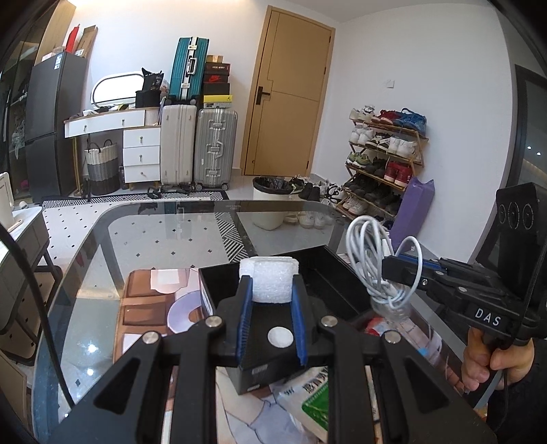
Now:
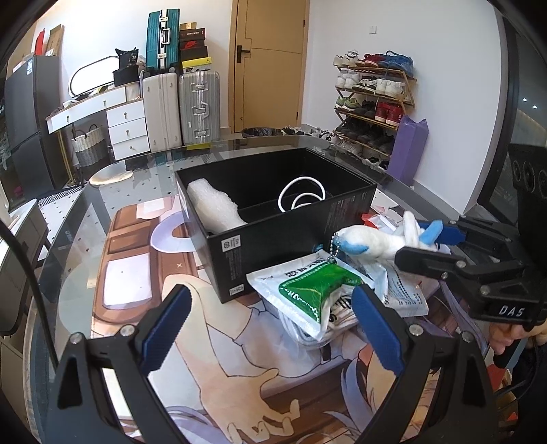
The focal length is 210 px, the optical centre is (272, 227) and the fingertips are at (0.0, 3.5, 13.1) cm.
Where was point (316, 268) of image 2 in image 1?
[327, 383]
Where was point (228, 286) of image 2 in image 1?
[248, 386]
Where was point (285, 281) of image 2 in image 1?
[307, 400]
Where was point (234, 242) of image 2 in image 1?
[262, 368]
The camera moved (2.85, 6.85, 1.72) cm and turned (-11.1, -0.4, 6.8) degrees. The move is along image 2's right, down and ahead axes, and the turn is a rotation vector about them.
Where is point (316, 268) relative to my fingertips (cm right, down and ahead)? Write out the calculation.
Match in image 1: (327, 383)
Lens distortion: too large to triangulate
Depth by eye: about 14.7 cm
Right of the camera = (x - centre x) * depth / focal length = (316 - 272) * 14.7 / 210 = 3.1 cm
Down from the camera = (y - centre y) * depth / focal length = (268 - 227) * 14.7 / 210 = 2.9 cm
From the fingertips = (right, down, depth) - fingertips = (3.1, 2.9, 14.7) - (0.0, 3.5, 13.1) = (3.1, -0.6, 1.6) cm
Between the fingers? no
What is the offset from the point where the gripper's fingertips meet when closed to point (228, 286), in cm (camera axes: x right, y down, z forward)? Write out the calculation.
Match in image 1: (248, 386)
Lens distortion: too large to triangulate
Depth by eye: about 15.4 cm
Right of the camera: about -3.4 cm
Down from the camera: about 4.5 cm
From the fingertips = (right, down, depth) - fingertips = (-3.4, 4.5, 15.4) - (0.0, 3.5, 13.1) = (-3.4, 1.0, 2.3) cm
Between the fingers? no
